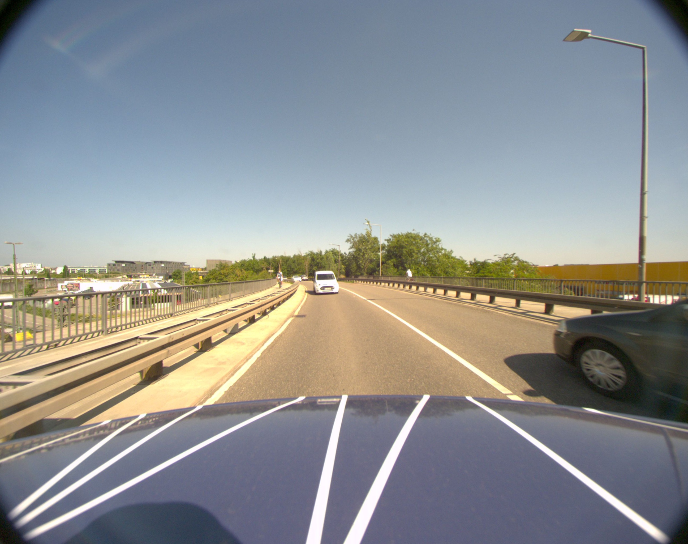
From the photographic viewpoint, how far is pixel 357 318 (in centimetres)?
882

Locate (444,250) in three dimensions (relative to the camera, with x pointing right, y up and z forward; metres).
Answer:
(15.34, 3.72, 37.25)

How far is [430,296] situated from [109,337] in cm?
1408

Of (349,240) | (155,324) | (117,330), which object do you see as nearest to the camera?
(117,330)

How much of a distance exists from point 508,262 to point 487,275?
627cm

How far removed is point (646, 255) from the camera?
24.8 feet

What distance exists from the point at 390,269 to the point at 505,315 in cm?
2732

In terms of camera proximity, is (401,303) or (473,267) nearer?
(401,303)

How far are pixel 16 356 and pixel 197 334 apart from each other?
3.82m

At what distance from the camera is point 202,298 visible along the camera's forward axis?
31.7 ft

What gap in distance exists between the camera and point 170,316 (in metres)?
7.69

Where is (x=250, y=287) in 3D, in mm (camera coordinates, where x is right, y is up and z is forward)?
(-6396, -868, 16379)

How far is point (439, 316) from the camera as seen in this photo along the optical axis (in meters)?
8.76

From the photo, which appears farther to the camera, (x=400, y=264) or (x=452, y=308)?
(x=400, y=264)

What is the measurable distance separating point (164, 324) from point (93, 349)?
8.31 feet

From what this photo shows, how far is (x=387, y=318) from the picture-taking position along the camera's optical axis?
8630mm

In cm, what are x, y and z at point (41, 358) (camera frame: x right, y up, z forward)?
(-560, -154, 445)

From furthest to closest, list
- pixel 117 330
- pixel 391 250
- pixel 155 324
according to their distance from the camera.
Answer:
1. pixel 391 250
2. pixel 155 324
3. pixel 117 330

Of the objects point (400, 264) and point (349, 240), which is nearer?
point (400, 264)

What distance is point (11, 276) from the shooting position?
22853 mm

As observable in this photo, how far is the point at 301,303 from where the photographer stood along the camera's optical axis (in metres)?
13.8

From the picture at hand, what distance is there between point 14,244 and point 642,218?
142ft

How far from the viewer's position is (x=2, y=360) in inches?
171
